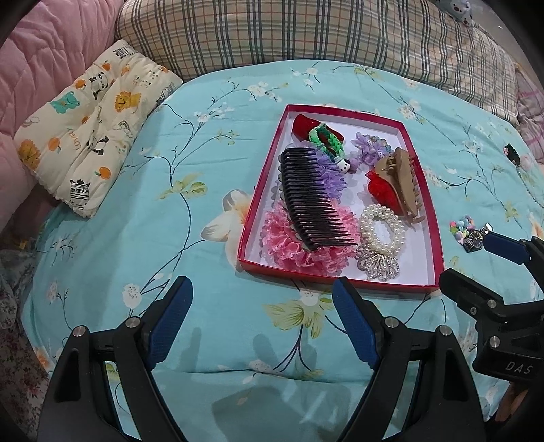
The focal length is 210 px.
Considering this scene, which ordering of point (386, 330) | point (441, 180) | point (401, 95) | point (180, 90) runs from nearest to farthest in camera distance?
point (386, 330) < point (441, 180) < point (401, 95) < point (180, 90)

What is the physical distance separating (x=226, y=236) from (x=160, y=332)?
0.528 ft

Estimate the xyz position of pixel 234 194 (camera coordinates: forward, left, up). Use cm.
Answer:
(26.1, 3.5, 3.7)

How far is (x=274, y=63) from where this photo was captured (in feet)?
1.299

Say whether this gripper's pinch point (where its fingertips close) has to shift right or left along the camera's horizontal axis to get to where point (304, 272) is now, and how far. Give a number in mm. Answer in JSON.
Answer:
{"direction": "right", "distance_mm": 38}

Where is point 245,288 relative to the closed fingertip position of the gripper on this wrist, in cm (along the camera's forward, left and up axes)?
(6.4, 1.6, -2.7)

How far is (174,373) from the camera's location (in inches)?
5.88

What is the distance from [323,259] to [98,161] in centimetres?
39.8

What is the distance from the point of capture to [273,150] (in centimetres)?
26.7

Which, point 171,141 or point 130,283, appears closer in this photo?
point 130,283

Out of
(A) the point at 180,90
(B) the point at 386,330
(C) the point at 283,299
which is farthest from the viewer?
(A) the point at 180,90

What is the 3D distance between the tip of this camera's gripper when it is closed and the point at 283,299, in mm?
66

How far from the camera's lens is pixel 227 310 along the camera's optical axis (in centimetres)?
18.3

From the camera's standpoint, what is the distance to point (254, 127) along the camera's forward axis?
1.087ft

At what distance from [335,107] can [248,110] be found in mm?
164

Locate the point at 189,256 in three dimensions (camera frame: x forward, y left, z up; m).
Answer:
(0.220, 0.079, -0.036)

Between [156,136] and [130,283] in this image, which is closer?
[130,283]

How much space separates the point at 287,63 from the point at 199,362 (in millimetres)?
567

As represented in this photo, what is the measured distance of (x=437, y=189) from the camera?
0.784ft

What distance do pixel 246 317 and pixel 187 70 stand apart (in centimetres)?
59.1

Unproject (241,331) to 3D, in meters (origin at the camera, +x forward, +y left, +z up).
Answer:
(0.170, 0.018, -0.095)

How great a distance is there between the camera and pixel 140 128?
1.228ft

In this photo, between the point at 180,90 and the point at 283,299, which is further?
the point at 180,90

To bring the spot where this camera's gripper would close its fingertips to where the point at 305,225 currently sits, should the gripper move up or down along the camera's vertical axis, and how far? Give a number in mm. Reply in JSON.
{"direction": "up", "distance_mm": 34}

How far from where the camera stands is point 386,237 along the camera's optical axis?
8.02 inches

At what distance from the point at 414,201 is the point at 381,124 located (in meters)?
0.182

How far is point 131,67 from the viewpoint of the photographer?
32.9cm
